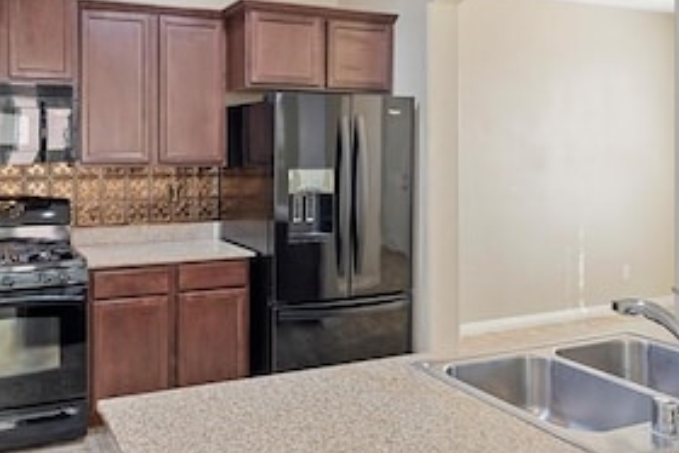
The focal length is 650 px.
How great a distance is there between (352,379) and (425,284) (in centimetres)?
225

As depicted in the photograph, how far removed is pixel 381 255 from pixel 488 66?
223 cm

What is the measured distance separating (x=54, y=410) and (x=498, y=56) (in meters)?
4.07

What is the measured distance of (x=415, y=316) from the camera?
4.00m

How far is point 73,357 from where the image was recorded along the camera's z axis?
3.13m

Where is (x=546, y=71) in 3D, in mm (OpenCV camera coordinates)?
(1610, -1283, 5574)

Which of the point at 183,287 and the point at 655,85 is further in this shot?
the point at 655,85

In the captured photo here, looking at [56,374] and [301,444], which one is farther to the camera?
[56,374]

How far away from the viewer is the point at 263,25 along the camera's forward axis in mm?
3622

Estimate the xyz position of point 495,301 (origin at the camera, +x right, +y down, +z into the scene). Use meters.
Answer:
(1.14, 0.55, 5.55)

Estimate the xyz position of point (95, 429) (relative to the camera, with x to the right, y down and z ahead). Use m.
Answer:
(-1.28, 1.05, 3.35)

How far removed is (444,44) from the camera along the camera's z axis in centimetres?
387

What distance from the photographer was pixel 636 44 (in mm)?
6035

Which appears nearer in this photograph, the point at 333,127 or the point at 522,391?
the point at 522,391

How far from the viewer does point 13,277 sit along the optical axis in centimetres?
291

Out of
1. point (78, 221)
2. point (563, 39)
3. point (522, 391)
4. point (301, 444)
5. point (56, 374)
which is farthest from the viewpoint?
point (563, 39)

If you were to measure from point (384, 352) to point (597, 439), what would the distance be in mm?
2451

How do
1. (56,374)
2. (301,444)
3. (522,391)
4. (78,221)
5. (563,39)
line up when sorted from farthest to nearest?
1. (563,39)
2. (78,221)
3. (56,374)
4. (522,391)
5. (301,444)

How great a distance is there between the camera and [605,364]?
2.22m

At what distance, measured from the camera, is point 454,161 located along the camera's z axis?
3.99 metres

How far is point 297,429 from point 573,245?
4884mm

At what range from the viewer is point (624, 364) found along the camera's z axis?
7.35 ft

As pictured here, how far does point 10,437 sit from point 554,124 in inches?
181
